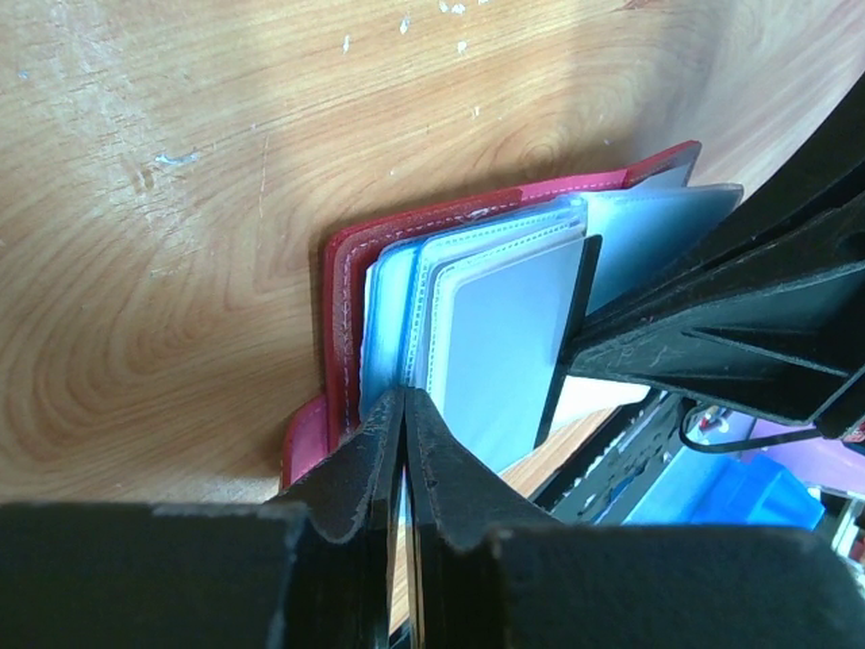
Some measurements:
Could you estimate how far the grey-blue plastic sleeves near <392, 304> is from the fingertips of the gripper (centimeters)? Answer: Something like 3.2 cm.
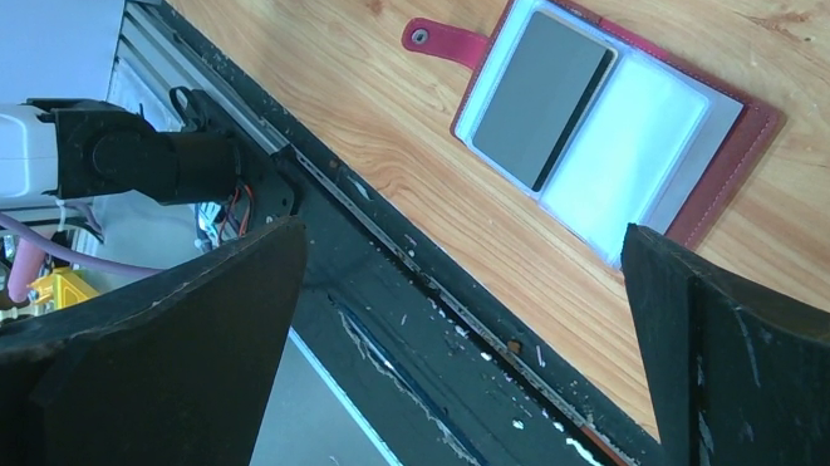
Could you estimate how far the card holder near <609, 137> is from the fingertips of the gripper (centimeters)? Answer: Something like 14.2 cm.
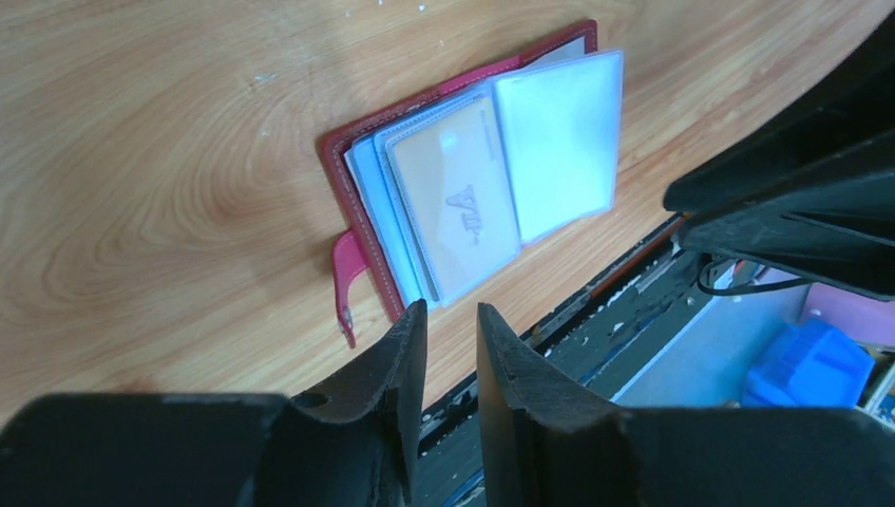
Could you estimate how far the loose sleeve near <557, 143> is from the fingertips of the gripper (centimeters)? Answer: Something like 12.5 cm.
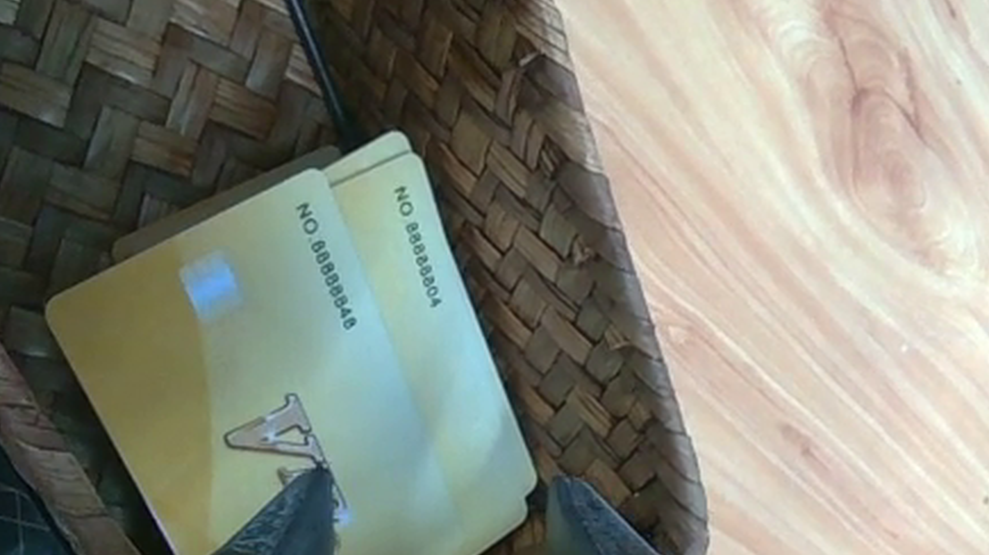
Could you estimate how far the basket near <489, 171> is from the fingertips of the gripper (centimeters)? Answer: Something like 6.3 cm.
